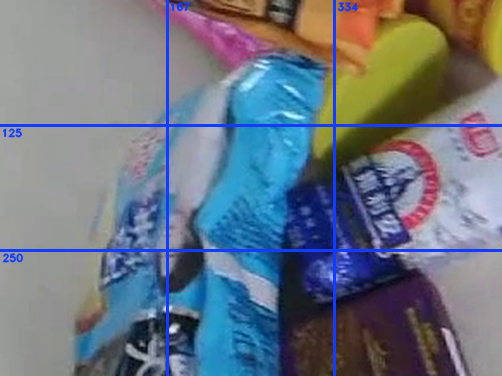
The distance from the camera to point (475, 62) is 35.9 cm.
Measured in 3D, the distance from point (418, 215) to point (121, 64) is 20.4 cm.
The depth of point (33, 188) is 43.3 cm.
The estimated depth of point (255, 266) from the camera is 29.4 cm.
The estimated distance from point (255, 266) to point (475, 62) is 14.0 cm.
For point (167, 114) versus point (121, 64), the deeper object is point (121, 64).
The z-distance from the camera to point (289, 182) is 29.4 cm.
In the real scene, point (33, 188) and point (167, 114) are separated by 14.2 cm, point to point.
